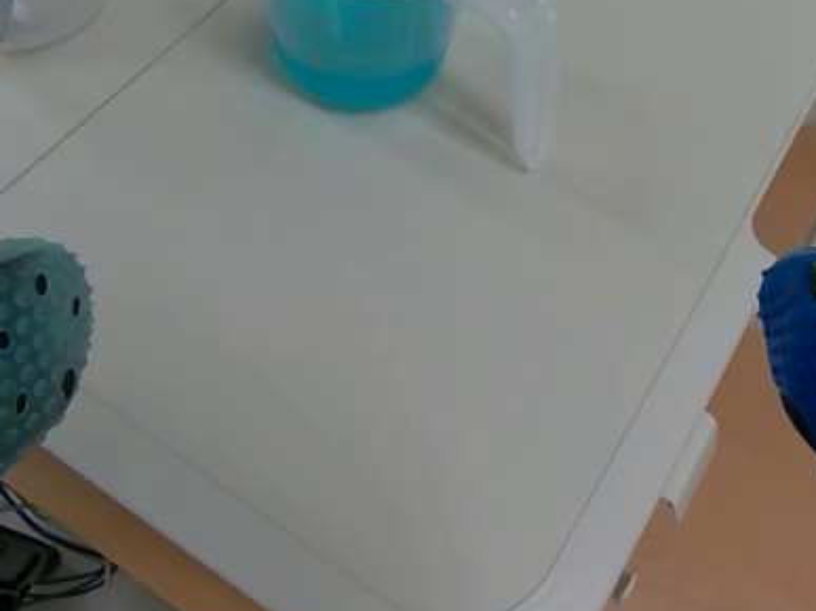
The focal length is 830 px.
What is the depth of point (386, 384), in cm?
29.9
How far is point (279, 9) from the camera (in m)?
0.320
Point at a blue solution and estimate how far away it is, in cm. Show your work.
Position in the image: (359, 51)
Edge pixels: (268, 28), (450, 28)
Apparent size = 450 − 268 = 182 px
Physical size ≈ 7.4 cm
Depth = focal length × physical size / apparent size = 830 × 7.4 / 182 = 33.7 cm
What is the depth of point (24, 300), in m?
0.097
